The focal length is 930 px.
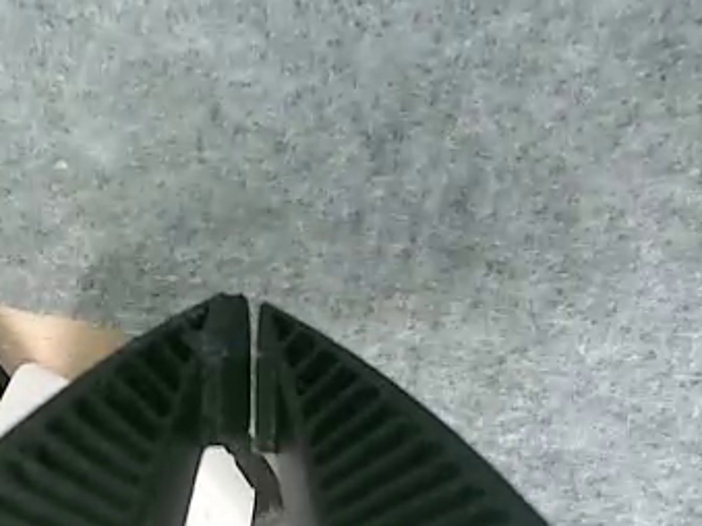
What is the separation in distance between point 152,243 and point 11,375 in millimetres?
65

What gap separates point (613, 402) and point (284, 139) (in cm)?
10.6

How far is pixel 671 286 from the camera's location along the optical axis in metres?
0.22

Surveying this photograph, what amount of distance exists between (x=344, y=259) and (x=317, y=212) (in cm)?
1.4

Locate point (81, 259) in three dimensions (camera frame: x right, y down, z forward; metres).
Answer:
(-0.064, -0.001, 0.219)

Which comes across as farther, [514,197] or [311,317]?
[311,317]

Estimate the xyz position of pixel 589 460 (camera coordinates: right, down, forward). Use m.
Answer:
(0.061, 0.050, 0.248)

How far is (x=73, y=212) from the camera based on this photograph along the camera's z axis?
21.2 centimetres

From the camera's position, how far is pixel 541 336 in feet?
0.74

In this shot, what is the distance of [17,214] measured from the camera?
213 mm

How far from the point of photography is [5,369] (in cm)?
24.8

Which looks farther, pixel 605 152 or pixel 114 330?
pixel 114 330

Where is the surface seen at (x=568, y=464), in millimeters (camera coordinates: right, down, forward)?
(56, 51, 249)

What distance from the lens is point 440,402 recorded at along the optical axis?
0.24 metres

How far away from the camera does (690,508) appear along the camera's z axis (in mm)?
258

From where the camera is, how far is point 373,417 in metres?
0.11

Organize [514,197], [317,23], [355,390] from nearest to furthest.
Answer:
[355,390], [317,23], [514,197]

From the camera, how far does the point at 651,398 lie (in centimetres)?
23.7

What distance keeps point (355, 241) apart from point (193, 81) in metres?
0.05

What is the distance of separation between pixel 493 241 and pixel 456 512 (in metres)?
0.12

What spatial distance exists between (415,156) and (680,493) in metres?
0.12

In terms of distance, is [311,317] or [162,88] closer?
[162,88]

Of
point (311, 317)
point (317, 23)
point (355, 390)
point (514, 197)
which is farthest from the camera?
point (311, 317)
